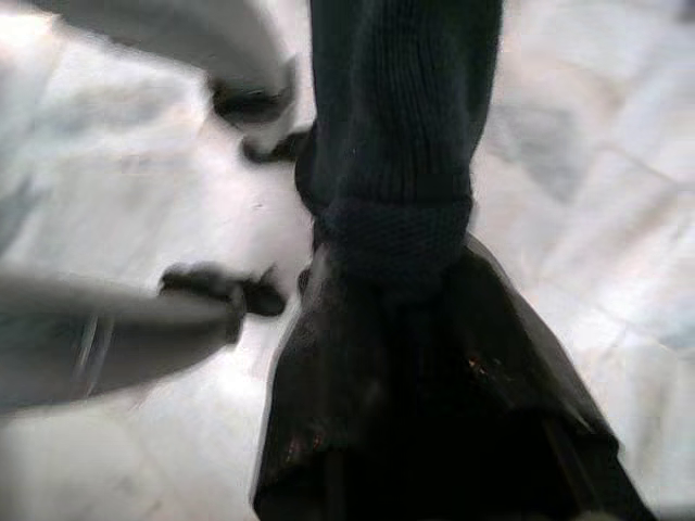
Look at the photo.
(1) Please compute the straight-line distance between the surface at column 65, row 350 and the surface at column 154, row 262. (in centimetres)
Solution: 52.8 cm
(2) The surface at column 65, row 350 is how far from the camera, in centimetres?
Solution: 26.9 cm
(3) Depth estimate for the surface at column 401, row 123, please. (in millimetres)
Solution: 60 mm
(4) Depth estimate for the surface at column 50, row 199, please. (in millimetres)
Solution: 801 mm
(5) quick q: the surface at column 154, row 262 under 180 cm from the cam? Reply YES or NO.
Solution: YES
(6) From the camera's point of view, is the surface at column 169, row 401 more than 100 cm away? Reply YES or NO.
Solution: NO
